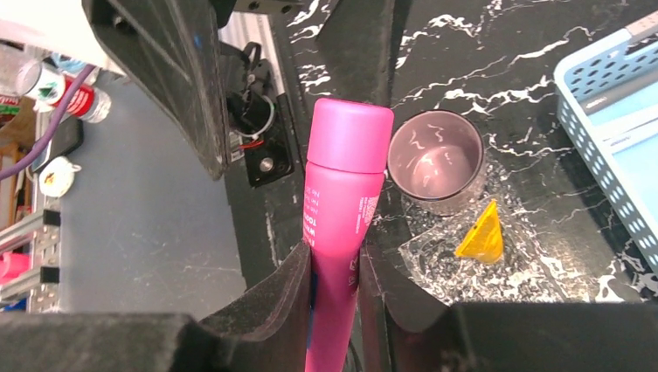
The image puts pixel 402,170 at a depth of 38.8cm.
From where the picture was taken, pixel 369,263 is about 11.2cm away.
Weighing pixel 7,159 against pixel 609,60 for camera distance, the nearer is pixel 609,60.
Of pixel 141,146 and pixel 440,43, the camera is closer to pixel 440,43.
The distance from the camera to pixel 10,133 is 210.6cm.
